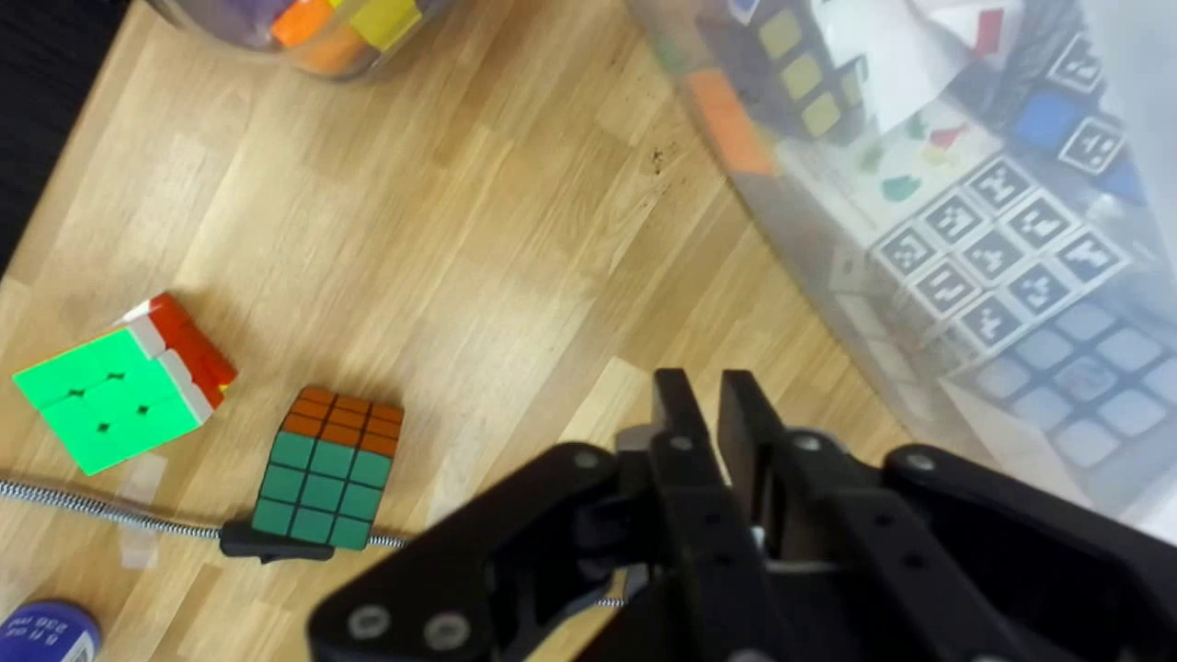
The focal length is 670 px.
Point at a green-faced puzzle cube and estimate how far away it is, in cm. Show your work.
Position in the image: (333, 451)
Edge pixels: (308, 540), (346, 397)
Size in pixels = √((346 - 308)² + (540 - 397)²) = 148 px
Real size ≈ 7.3 cm
Distance = focal length × real size / size in pixels = 670 × 7.3 / 148 = 33.0 cm
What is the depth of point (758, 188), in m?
0.34
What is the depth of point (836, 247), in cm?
30.3
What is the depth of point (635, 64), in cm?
34.4
